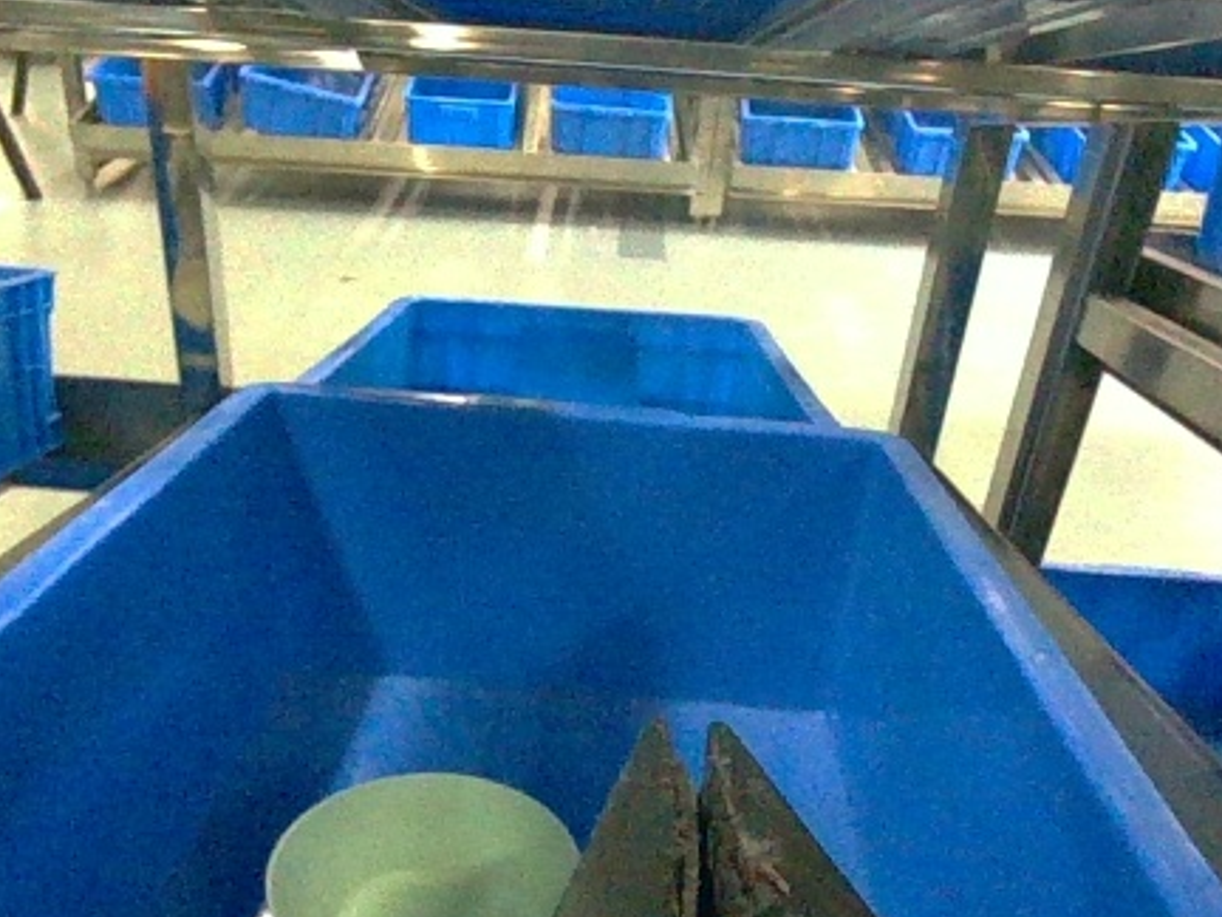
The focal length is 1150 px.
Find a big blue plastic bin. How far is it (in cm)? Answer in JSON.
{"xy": [702, 366], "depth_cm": 100.2}
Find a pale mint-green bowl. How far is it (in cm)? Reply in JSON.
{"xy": [411, 890], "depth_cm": 49.2}
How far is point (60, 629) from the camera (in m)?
0.387
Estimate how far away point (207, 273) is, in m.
0.968
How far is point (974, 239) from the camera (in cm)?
92.2
